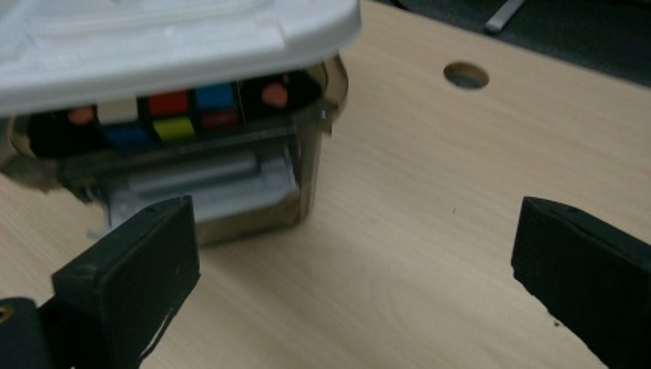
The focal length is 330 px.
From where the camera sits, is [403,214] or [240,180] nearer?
[240,180]

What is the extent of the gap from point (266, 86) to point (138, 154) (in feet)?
0.219

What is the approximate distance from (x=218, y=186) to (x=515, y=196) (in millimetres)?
239

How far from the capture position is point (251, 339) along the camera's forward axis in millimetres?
218

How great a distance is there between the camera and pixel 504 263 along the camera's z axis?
24.4 cm

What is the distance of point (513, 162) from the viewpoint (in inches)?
11.71

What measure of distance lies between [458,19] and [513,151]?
1.551 meters

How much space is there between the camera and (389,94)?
1.144 ft

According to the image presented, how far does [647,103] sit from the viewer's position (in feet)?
1.120

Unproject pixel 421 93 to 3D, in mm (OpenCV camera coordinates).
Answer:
(102, -96, 351)

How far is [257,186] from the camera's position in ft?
0.547

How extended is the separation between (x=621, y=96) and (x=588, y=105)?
4.1cm

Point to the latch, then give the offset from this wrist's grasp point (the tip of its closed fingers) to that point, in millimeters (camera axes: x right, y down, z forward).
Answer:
(208, 191), offset (-68, -3, 56)

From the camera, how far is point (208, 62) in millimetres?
117

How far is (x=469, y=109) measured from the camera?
33.6 cm

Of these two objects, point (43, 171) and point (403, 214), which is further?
point (403, 214)

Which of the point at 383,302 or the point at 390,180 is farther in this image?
the point at 390,180

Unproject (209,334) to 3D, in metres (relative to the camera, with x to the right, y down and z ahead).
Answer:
(-0.076, 0.099, 0.219)

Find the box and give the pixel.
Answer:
[307, 154]
